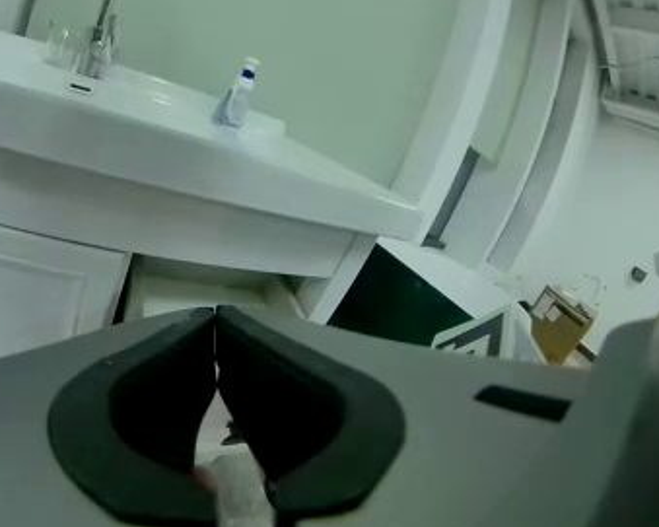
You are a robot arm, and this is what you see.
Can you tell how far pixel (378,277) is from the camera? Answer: The z-distance from the camera to pixel (378,277) is 63.4 cm.
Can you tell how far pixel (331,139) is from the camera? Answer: The z-distance from the camera to pixel (331,139) is 106.6 cm.
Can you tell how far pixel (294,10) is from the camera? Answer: The z-distance from the camera to pixel (294,10) is 70.4 cm.
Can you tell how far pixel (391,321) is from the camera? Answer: The z-distance from the camera to pixel (391,321) is 62.2 cm.
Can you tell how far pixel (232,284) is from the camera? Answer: The z-distance from the camera to pixel (232,284) is 48.9 cm.
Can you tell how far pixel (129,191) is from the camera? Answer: The z-distance from the camera to pixel (129,191) is 22.1 cm.
